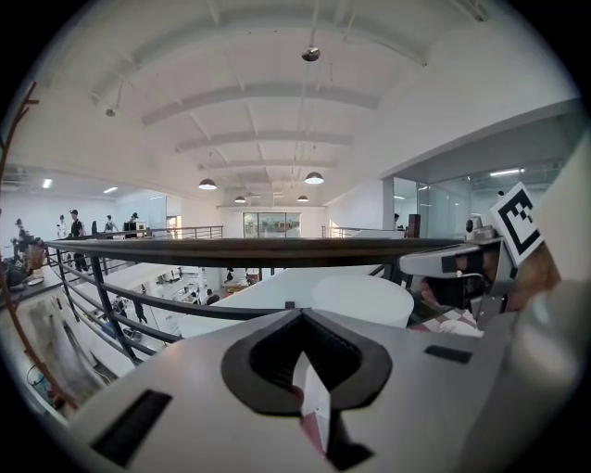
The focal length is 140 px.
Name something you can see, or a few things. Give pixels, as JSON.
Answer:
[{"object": "white table", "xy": [365, 299]}]

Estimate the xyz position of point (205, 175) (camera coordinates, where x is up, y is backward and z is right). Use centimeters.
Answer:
(237.1, -469.2, -350.9)

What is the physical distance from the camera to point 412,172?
2.319m

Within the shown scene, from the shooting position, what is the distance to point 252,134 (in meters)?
3.485

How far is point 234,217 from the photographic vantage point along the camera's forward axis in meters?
5.769

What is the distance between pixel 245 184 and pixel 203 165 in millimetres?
1893

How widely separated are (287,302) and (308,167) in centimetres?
469.5

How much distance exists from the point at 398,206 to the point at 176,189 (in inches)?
269.09

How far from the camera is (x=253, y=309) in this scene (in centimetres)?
40.5

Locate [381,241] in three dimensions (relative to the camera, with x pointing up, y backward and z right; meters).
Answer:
(-0.014, -0.367, 0.247)

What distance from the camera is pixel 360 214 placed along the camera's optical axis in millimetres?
3839

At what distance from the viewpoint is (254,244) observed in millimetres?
347

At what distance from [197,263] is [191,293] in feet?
18.769

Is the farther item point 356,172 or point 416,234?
point 356,172

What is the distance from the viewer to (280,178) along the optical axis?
18.801ft

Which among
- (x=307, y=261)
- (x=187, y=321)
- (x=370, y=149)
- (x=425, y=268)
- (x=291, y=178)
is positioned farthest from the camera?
(x=291, y=178)

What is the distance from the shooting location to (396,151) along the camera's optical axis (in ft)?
6.556

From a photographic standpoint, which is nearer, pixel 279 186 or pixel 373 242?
pixel 373 242
